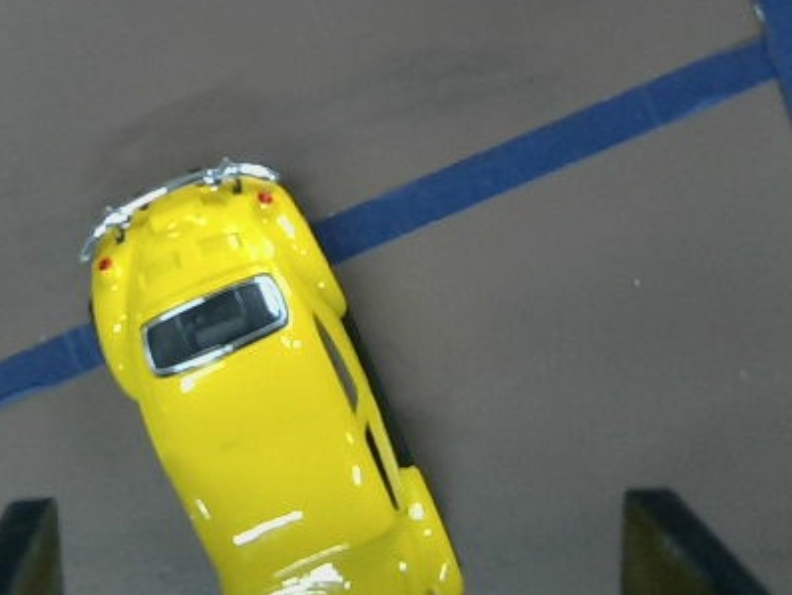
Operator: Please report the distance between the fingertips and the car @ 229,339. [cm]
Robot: roughly 3.6 centimeters
